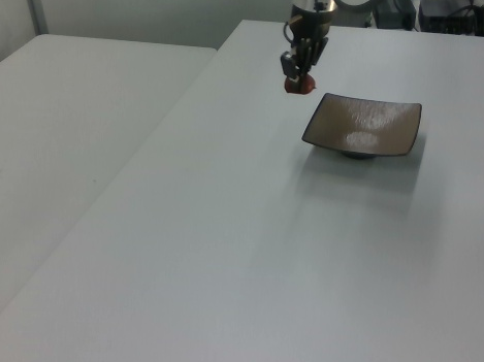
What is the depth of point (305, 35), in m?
1.150
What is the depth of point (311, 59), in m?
1.219
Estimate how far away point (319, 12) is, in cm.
111.1
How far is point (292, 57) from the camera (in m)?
1.177
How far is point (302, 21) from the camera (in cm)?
113.5
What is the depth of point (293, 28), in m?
1.157
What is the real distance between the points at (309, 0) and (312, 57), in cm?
14.0
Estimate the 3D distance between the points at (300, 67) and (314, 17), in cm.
11.0
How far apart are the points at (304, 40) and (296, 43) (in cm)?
1.6
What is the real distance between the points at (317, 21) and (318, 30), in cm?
1.9
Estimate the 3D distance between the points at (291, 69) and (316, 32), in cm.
8.2
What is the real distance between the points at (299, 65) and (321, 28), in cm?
9.0
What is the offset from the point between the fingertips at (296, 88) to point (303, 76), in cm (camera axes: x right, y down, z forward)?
1.2, -2.0, -1.6
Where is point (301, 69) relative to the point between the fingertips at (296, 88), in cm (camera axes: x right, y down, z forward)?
0.3, -2.8, -5.1
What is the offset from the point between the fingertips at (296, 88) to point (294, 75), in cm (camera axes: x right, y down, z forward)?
-1.3, -1.3, -6.3
